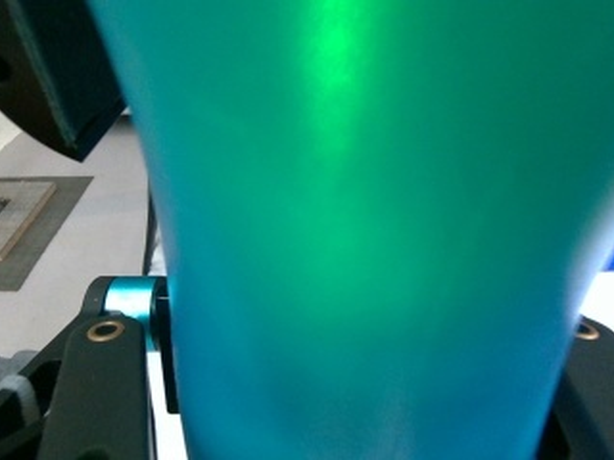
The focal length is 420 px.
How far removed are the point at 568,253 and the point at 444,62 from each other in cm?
3.0

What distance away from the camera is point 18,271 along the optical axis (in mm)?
1332

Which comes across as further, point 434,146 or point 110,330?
point 110,330

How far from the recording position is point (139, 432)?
5.3 cm

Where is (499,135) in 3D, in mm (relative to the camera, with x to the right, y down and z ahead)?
(19, -10, 44)

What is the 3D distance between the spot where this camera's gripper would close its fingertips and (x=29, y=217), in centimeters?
182.0

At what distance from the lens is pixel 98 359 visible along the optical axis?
0.067 metres

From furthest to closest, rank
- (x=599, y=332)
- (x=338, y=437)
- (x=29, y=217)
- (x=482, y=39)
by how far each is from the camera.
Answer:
1. (x=29, y=217)
2. (x=599, y=332)
3. (x=338, y=437)
4. (x=482, y=39)

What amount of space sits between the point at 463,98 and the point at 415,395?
0.039 metres

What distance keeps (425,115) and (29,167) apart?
2.331 metres

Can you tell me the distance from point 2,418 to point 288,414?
4.8cm

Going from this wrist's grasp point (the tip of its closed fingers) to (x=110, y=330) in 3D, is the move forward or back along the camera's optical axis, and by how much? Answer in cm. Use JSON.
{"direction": "back", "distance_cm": 3.4}

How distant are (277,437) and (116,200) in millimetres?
1821

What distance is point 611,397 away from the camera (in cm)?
6.5

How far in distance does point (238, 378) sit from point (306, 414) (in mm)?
11

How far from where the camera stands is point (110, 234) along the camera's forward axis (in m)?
1.510

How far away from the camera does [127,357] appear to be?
0.069m

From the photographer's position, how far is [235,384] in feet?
0.205

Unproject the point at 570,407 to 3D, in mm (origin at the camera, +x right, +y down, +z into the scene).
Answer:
(39, 27, 66)

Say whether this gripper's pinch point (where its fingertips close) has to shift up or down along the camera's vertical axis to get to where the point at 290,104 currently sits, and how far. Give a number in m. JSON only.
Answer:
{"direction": "up", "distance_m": 0.019}

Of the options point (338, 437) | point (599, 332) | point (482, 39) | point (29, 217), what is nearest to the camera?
point (482, 39)

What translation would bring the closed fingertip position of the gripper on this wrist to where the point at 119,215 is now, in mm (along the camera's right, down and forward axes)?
(-749, -64, 1496)

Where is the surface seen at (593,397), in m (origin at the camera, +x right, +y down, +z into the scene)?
(0.042, 0.025, 0.065)

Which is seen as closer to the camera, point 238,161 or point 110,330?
point 238,161

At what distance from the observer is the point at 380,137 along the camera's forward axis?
1.72 inches

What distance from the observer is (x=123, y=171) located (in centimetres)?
188.3
